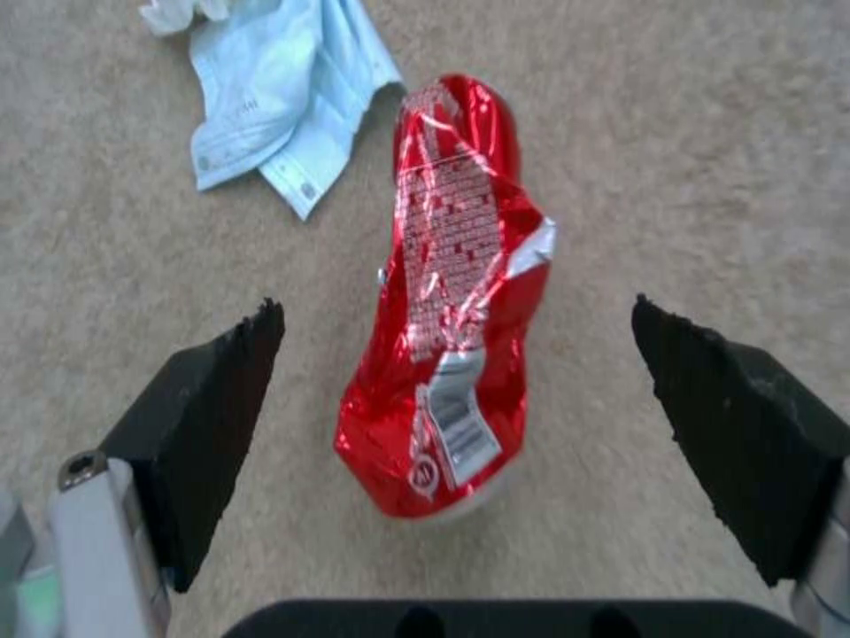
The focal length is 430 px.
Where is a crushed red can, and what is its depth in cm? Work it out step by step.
Pixel: (452, 293)
Edge pixels: (380, 286), (532, 316)
Size in pixels = √((532 - 380)² + (316 - 286)²) = 155 px
True size ≈ 5.0 cm
Distance from the camera = focal length · true size / size in pixels = 430 · 5.0 / 155 = 13.9 cm
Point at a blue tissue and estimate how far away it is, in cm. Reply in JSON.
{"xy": [283, 115], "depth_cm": 21.1}
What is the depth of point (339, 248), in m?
0.205
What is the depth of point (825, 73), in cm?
19.7
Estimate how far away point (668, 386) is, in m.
0.106
